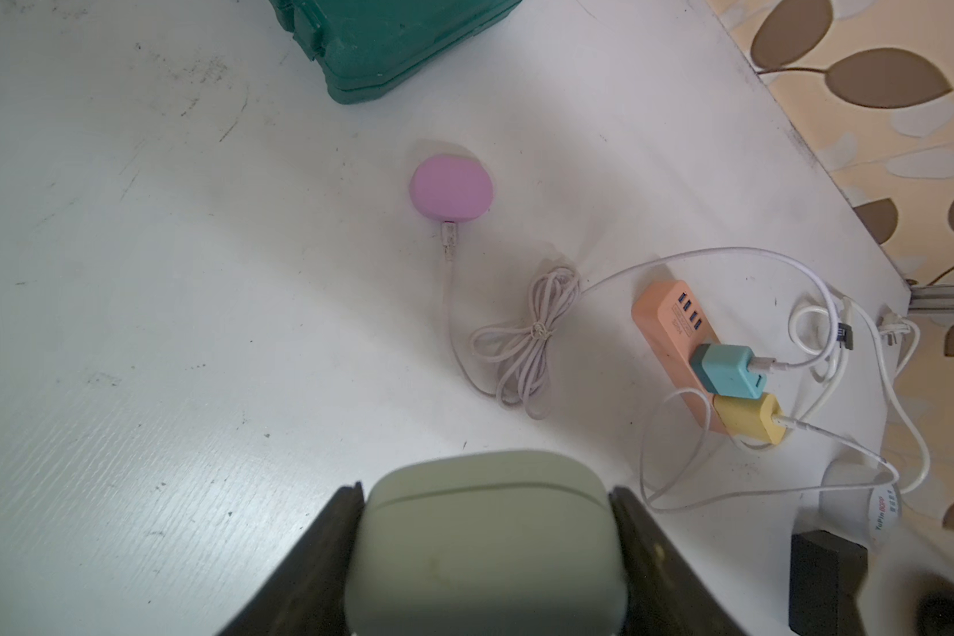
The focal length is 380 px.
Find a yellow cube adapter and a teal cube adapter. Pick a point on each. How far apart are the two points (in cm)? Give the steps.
Yellow cube adapter: pixel (745, 414), depth ≈ 34.0 cm
Teal cube adapter: pixel (718, 362), depth ≈ 33.3 cm
Offset in the image plane ≈ 5.3 cm
Depth offset = 34.0 - 33.3 = 0.7 cm
Distance = √(offset in the image plane² + depth offset²) = √(5.3² + 0.7²) = 5.3 cm
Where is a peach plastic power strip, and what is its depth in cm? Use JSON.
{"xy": [668, 316], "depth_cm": 34.8}
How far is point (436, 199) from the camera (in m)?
0.267
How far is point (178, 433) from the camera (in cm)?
21.8
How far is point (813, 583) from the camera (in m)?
0.435
